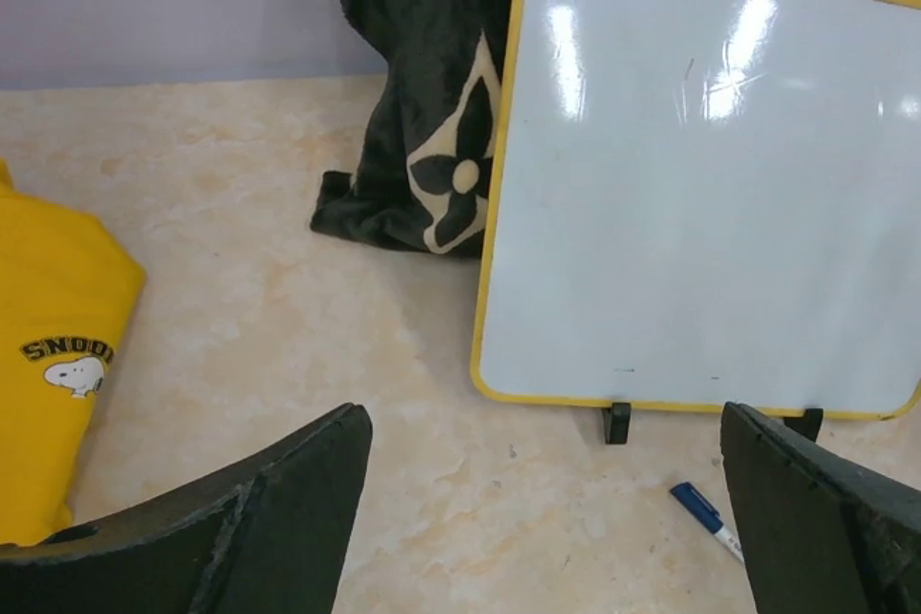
From the viewpoint of someone looking back toward the camera, is the blank whiteboard at (764,152) on their right or left? Format: JSON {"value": "left"}
Does hugging the right side of the frame give less or more clearance from the blank whiteboard at (764,152) than hugging the left side? Format: JSON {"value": "less"}
